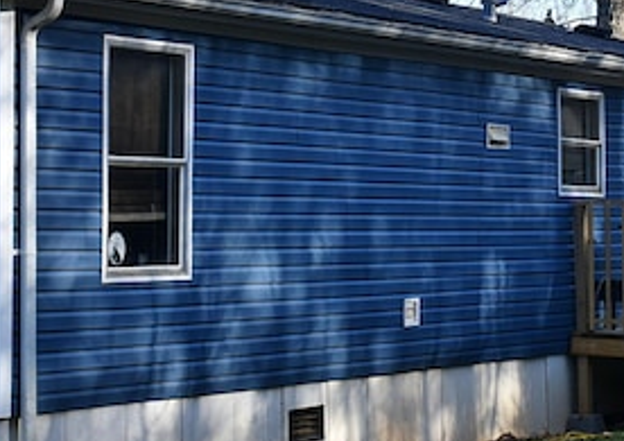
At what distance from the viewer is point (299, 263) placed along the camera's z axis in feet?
34.8

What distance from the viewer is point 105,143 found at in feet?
30.0

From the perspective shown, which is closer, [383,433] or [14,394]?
[14,394]

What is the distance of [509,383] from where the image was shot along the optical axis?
12.5 meters

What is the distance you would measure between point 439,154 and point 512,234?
43.2 inches

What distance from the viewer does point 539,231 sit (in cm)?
1288

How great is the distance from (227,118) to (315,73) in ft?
3.23

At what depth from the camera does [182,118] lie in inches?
381

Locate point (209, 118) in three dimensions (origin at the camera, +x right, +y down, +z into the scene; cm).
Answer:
(-63, -63, 982)

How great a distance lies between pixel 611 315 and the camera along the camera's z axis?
13069 millimetres

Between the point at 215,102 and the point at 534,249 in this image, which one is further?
the point at 534,249

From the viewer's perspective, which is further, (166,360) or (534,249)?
(534,249)

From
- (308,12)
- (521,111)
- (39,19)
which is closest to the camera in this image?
(39,19)

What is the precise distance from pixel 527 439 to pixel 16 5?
5867mm

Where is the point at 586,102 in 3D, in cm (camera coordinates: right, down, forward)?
(234, -100, 1355)

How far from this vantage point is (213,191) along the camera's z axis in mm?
9892

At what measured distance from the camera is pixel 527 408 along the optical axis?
1276cm

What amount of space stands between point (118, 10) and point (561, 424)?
5812 mm

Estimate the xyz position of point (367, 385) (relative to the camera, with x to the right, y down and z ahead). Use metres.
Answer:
(0.39, 1.14, 11.20)

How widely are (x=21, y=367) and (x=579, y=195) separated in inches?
244

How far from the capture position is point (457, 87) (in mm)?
12041

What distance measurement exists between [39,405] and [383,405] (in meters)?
3.28

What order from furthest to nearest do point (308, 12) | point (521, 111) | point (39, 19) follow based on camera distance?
1. point (521, 111)
2. point (308, 12)
3. point (39, 19)
